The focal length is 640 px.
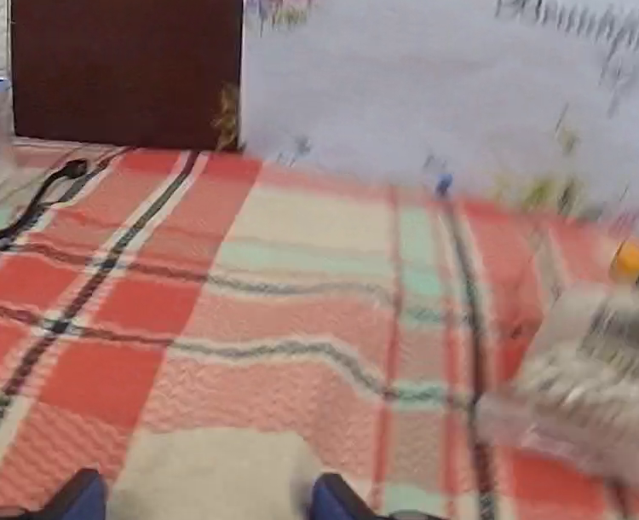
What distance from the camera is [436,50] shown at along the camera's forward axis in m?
0.37

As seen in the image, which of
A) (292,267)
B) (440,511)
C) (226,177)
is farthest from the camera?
(226,177)

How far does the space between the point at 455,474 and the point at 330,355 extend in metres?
0.06

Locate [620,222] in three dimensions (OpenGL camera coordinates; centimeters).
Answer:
(20.8, 3.0, -40.2)

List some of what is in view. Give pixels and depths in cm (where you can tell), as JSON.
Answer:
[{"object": "black cable", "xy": [18, 219]}, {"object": "plaid tablecloth", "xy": [137, 338], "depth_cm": 20.2}]

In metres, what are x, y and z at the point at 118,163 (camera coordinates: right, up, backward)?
(-0.116, 0.059, -0.357)

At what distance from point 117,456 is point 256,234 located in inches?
5.88

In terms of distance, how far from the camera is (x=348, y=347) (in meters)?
0.22

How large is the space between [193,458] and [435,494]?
0.07 m

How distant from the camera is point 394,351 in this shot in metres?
0.22

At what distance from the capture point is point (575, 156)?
38.8 centimetres

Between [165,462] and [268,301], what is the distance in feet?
0.30

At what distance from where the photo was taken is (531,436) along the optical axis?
180mm

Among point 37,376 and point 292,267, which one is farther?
point 292,267

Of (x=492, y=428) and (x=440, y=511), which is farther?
(x=492, y=428)

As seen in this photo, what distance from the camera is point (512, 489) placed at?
169 millimetres

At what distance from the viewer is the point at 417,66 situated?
1.226 ft

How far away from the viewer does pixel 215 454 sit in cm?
16.2
